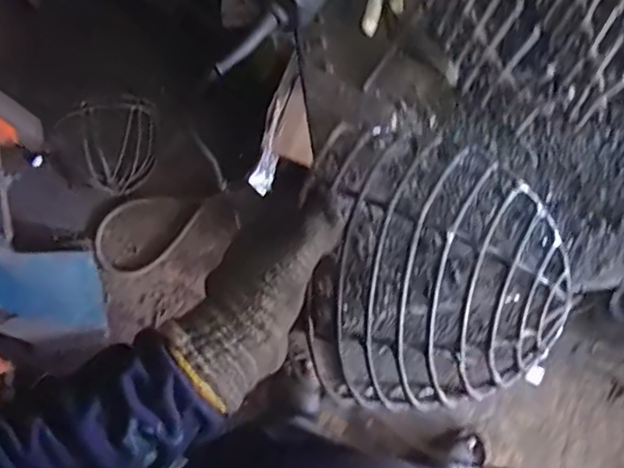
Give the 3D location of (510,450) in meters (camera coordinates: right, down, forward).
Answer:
(0.431, 0.469, 1.247)

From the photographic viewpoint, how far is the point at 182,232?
1.365 m

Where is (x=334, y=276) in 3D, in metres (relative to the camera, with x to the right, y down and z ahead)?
(0.015, 0.029, 0.390)

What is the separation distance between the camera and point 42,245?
1.303m

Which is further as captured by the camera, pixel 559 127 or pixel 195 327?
pixel 559 127

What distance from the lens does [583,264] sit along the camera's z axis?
1.391ft

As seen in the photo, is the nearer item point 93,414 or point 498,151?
point 93,414

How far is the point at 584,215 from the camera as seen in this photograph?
0.431m

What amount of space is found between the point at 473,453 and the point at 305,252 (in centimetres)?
102.5

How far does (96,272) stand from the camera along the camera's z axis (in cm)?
134.7

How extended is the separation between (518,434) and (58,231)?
1123 millimetres

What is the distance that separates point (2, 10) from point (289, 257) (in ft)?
4.481

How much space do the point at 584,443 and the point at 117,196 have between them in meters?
1.190

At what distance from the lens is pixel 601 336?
1290 millimetres

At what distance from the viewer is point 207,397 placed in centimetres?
35.0

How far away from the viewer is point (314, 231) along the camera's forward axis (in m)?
0.367

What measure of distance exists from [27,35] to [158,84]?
1.368 ft

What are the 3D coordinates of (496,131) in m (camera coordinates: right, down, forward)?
(0.141, -0.078, 0.442)

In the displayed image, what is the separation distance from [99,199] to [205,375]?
109.8 cm

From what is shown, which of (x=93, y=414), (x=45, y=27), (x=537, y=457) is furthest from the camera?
(x=45, y=27)

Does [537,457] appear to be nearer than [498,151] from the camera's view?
No

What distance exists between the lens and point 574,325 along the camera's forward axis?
4.222 feet

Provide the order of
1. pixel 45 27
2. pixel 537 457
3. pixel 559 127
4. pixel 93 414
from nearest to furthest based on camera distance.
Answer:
pixel 93 414 < pixel 559 127 < pixel 537 457 < pixel 45 27
